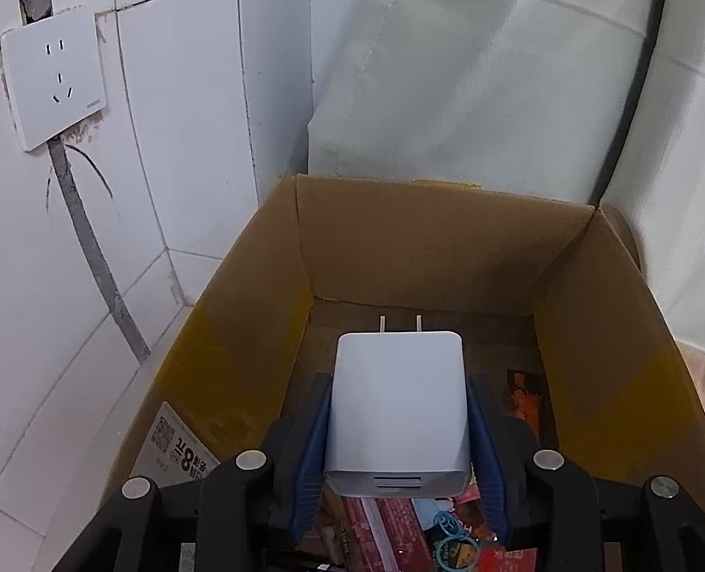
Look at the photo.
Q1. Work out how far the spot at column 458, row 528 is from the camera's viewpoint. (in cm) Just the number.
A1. 23.6

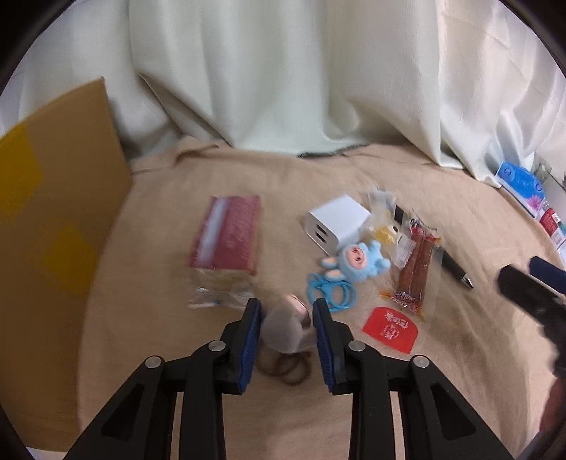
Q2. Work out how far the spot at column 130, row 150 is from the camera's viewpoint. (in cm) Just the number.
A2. 27.1

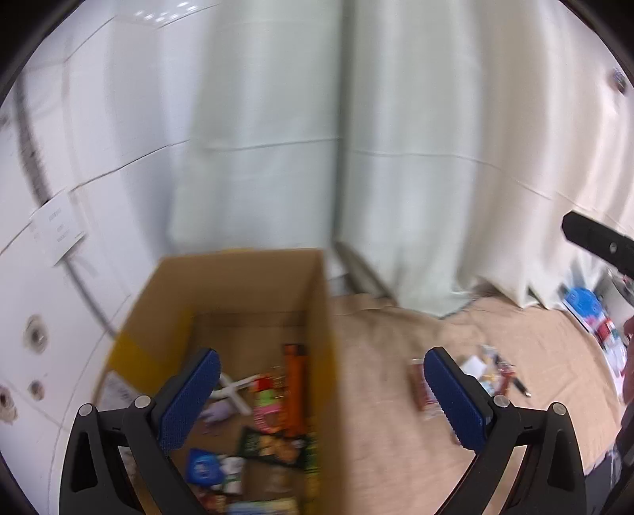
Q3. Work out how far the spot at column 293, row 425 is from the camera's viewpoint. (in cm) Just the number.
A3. 27.9

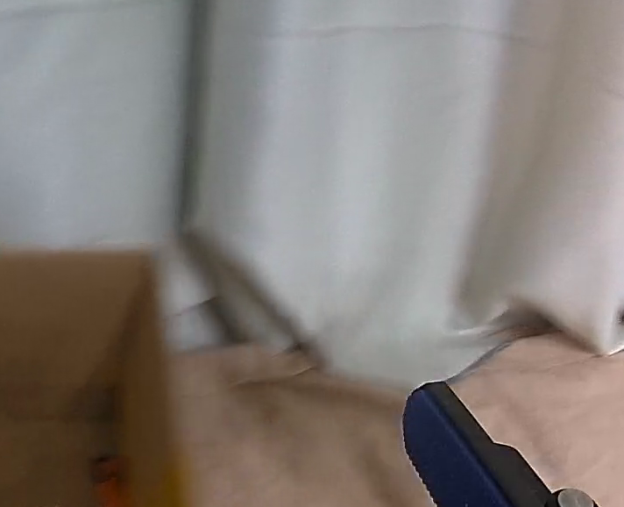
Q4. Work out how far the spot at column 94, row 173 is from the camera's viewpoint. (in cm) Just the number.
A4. 28.9

